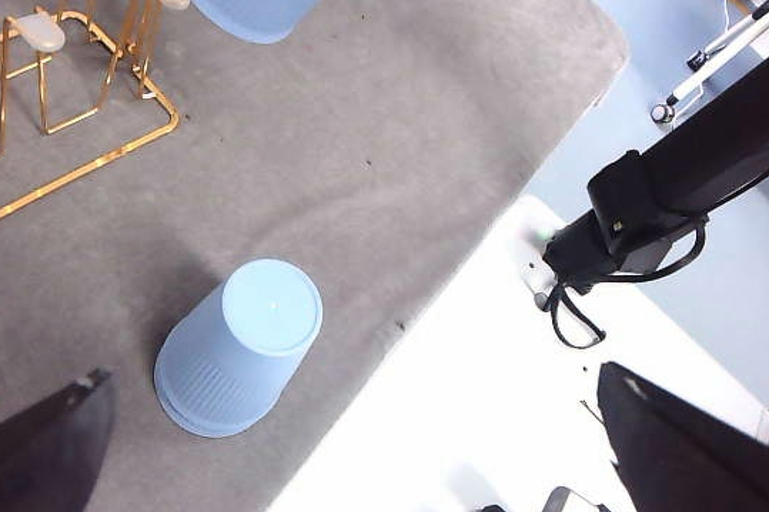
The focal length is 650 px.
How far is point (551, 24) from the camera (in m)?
0.850
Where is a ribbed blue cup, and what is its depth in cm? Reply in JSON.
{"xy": [226, 364], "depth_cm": 35.3}
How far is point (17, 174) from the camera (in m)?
0.458
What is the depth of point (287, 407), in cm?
46.1
